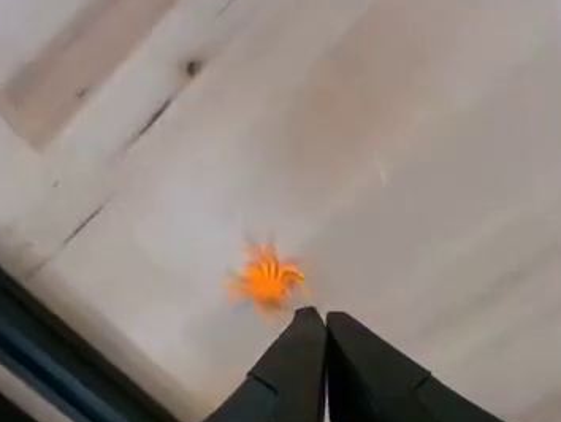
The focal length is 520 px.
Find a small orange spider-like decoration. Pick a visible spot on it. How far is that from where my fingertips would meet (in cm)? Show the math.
Where the fingertips would meet: at (329, 338), depth ≈ 11.0 cm
Small orange spider-like decoration: at (267, 283), depth ≈ 19.4 cm
Ahead = object depth - fingertip depth = 19.4 - 11.0 = 8.4 cm
Right of the fingertips ≈ -1.6 cm
Down from the fingertips ≈ -0.6 cm
Distance = √(ahead² + right² + down²) = √(8.4² + (-1.6)² + (-0.6)²) = 8.6 cm
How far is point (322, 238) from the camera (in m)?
0.186
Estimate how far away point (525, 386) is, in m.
0.205
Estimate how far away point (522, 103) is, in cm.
16.3
